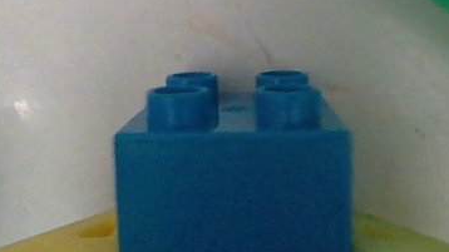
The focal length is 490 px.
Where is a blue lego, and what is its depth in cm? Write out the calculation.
Position in the image: (232, 179)
Opposite edges: (118, 213), (351, 213)
Apparent size = 351 − 118 = 233 px
Physical size ≈ 3.2 cm
Depth = focal length × physical size ÷ apparent size = 490 × 3.2 ÷ 233 = 6.7 cm
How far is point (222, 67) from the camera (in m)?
0.10
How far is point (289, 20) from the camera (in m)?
0.10
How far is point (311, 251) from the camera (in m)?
0.07
